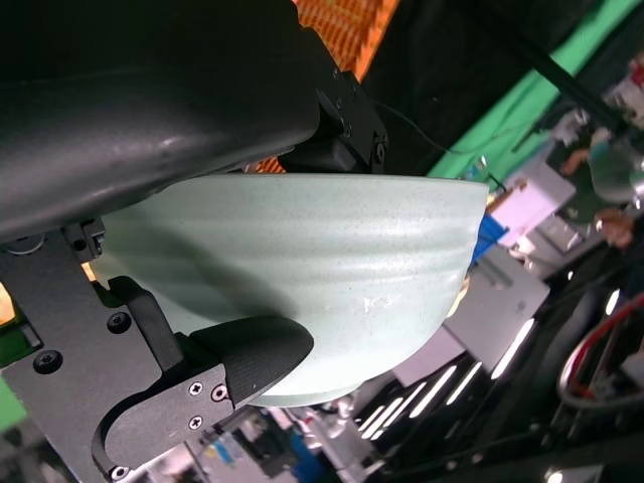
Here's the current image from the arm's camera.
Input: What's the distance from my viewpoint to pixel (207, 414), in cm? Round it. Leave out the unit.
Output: 8
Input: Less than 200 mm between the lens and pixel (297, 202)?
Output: yes
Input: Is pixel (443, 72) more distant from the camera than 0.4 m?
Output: yes
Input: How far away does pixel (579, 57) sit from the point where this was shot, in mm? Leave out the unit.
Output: 880
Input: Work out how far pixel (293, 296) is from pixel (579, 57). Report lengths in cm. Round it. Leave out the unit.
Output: 106
